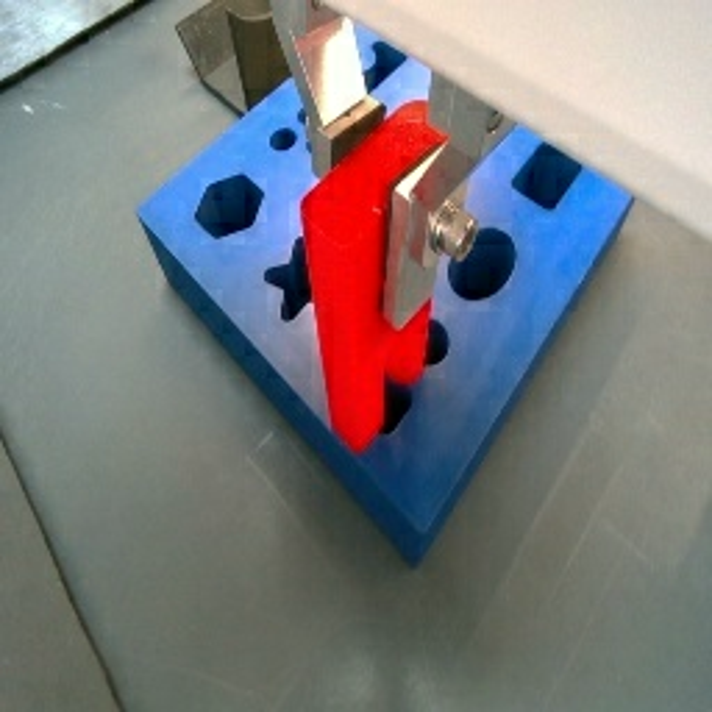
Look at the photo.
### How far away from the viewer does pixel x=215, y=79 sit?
40.7 cm

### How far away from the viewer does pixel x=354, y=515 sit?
23.6 cm

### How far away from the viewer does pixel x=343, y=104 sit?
13.2 cm

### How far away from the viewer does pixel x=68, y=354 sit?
29.2 cm

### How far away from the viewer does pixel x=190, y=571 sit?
22.9 cm

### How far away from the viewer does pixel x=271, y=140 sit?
29.6 cm

